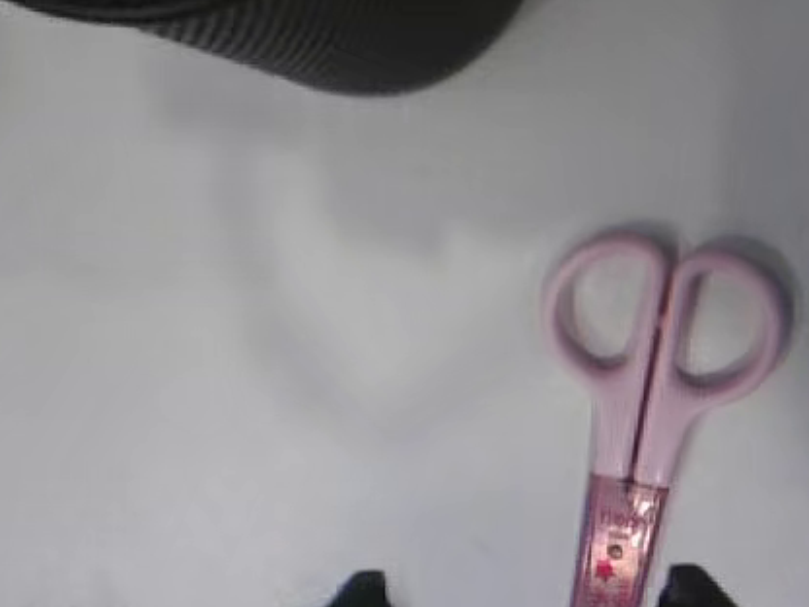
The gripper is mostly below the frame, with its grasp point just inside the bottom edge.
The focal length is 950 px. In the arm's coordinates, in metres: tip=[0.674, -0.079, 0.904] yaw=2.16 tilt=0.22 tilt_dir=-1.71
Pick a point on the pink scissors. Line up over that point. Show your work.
Pink scissors: pixel (638, 493)
Going straight down, the gripper lands at: (583, 384)
Error right in the picture ≈ 0.013 m
Error up in the picture ≈ -0.026 m
Picture right, in the arm's axes = (cos(yaw), sin(yaw)) = (cos(2.16), sin(2.16)) = (-0.556, 0.831)
Picture up, in the arm's axes = (-sin(yaw), cos(yaw)) = (-0.831, -0.556)
Move = error right × picture right + error up × picture up = 0.013 × (-0.556, 0.831) + (-0.026) × (-0.831, -0.556) = (0.014, 0.025) m
Target = tip + move = (0.674, -0.079) + (0.014, 0.025) = (0.688, -0.054) m
Distance to move = √(0.014² + 0.025²) = 0.029 m
Already lined up (within 0.02 m)? 0.029 ≥ 0.02, so no
